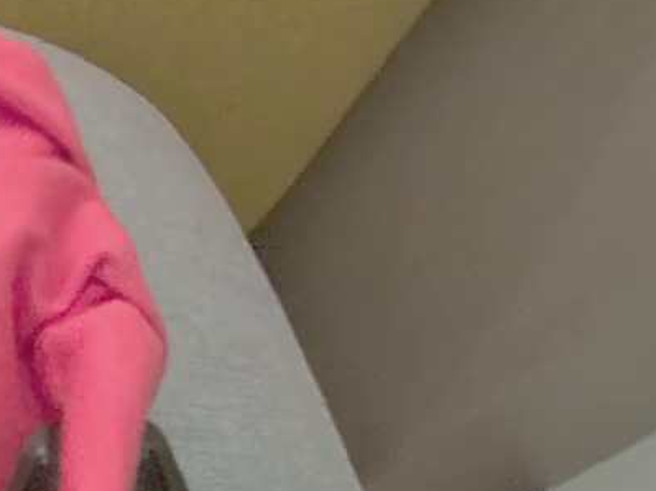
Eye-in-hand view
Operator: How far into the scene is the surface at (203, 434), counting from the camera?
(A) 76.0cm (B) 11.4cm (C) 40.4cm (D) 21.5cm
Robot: (D)
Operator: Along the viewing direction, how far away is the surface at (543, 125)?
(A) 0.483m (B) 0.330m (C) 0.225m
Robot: (A)
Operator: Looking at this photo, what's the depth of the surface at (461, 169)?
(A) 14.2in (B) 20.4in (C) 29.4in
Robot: (B)
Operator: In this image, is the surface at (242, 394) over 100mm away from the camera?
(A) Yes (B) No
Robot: (A)
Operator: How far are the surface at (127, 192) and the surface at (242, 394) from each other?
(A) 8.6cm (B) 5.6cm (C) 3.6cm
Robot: (A)
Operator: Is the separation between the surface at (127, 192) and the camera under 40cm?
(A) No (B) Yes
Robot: (B)
